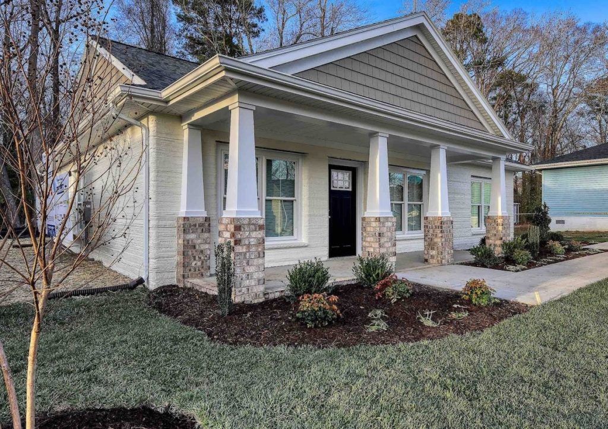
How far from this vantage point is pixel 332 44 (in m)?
6.35

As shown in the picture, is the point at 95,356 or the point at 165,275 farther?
the point at 165,275

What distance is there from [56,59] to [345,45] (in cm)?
510

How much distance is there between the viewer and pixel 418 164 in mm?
10227

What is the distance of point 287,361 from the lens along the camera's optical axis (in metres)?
3.18

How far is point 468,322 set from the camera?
429 centimetres

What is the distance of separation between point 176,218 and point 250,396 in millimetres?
4100

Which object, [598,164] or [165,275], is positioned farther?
[598,164]

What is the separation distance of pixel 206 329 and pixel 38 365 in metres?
1.51

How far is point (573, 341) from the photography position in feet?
11.8

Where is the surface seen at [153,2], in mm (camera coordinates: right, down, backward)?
(-7243, -10229, -17812)

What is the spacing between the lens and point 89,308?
193 inches

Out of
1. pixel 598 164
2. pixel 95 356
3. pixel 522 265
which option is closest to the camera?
pixel 95 356

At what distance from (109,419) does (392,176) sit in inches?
336

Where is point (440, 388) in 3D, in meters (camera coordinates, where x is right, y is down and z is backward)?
(0.98, 1.25, -2.65)

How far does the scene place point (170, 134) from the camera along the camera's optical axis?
19.7 feet

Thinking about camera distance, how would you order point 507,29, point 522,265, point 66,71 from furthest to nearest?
point 507,29 > point 522,265 > point 66,71

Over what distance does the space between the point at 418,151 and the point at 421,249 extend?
2838 millimetres

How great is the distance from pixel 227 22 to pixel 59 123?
18.5 metres

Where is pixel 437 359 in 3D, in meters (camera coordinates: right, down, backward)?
(1.15, 1.24, -3.18)

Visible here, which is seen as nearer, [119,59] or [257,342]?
[257,342]

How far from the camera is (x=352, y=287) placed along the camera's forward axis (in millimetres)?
5867

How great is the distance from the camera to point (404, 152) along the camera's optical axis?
9492 mm
